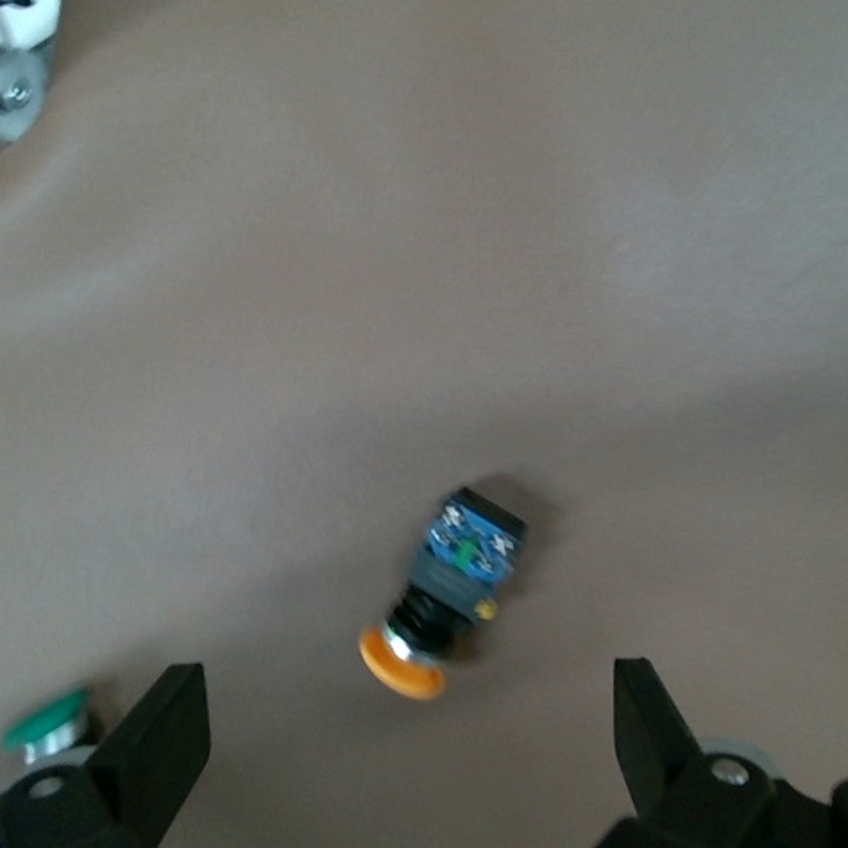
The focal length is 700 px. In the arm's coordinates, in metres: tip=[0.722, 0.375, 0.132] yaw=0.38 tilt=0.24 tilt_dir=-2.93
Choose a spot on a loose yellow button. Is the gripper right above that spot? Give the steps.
Loose yellow button: pixel (444, 596)
Spot straight below the gripper: (492, 554)
Error right in the picture ≈ -0.019 m
Error up in the picture ≈ -0.017 m
Picture right, in the arm's axes = (cos(yaw), sin(yaw)) = (cos(0.38), sin(0.38)) = (0.929, 0.371)
Picture up, in the arm's axes = (-sin(yaw), cos(yaw)) = (-0.371, 0.929)
Move = error right × picture right + error up × picture up = -0.019 × (0.929, 0.371) + (-0.017) × (-0.371, 0.929) = (-0.011, -0.023) m
Target = tip + move = (0.722, 0.375) + (-0.011, -0.023) = (0.711, 0.352) m
Distance to move = √((-0.011)² + (-0.023)²) = 0.025 m
Lined up (within 0.02 m)? 0.025 ≥ 0.02, so no
